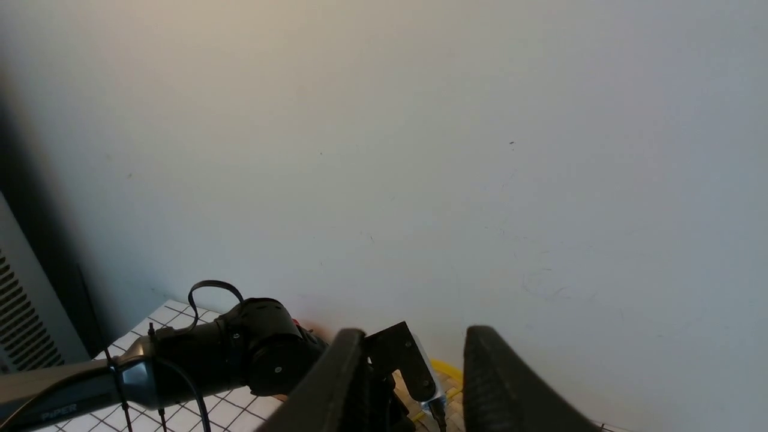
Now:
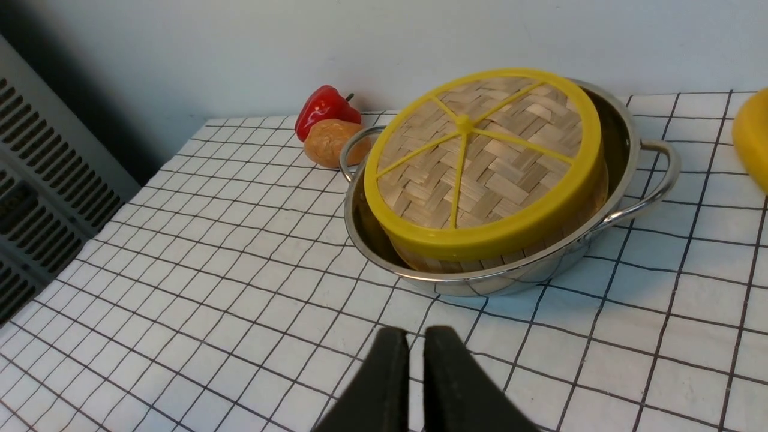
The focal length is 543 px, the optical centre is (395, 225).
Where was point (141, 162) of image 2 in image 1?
[83, 309]
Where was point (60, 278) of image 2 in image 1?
out of view
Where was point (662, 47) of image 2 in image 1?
[561, 386]
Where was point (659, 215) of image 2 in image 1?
out of view
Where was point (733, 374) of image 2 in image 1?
out of view
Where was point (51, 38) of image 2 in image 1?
[41, 193]
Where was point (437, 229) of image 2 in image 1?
out of view
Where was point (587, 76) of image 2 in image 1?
hidden
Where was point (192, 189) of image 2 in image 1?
hidden
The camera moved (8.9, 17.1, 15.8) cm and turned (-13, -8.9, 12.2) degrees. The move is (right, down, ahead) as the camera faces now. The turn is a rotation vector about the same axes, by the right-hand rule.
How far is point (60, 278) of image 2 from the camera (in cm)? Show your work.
In image 1: out of view, so can't triangulate
Depth ≈ 87.3 cm
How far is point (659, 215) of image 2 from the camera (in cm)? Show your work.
In image 1: out of view, so can't triangulate
Depth ≈ 49.1 cm
